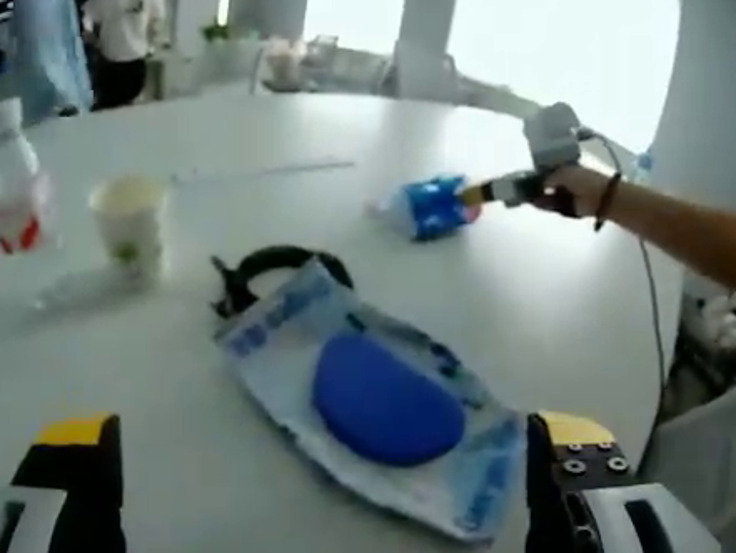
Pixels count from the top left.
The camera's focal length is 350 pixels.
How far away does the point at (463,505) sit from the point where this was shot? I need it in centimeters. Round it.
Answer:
17
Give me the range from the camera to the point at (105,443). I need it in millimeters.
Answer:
68
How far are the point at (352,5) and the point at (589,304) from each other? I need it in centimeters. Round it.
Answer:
389
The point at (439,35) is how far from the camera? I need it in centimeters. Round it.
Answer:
239
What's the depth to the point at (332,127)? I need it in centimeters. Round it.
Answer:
74
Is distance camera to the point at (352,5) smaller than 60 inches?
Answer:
Nope.
